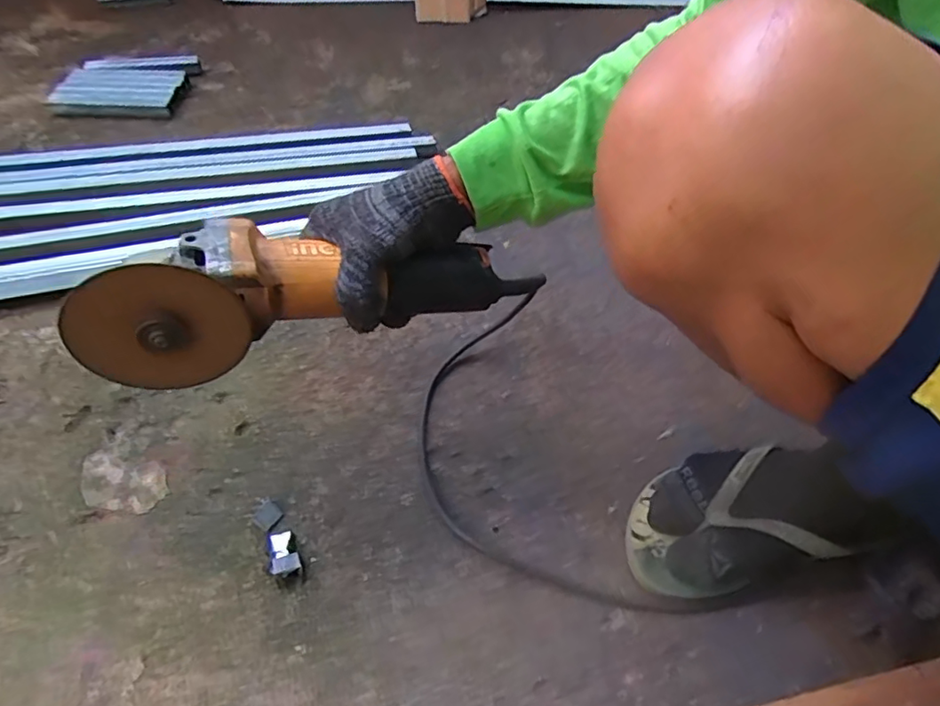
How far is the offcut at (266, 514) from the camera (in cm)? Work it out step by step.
Edges: (277, 504), (257, 526)
Physical span ≈ 2.5 cm
Span in the image = √((277 − 257)² + (526 − 504)²) = 30 px
Focal length ≈ 570 px
Distance = focal length × physical span ÷ span in the image = 570 × 2.5 ÷ 30 = 47.5 cm
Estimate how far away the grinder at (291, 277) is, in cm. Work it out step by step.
Edges: (67, 351), (481, 243)
Physical span ≈ 31.4 cm
Span in the image = √((481 − 67)² + (351 − 243)²) = 428 px
Distance = focal length × physical span ÷ span in the image = 570 × 31.4 ÷ 428 = 41.8 cm
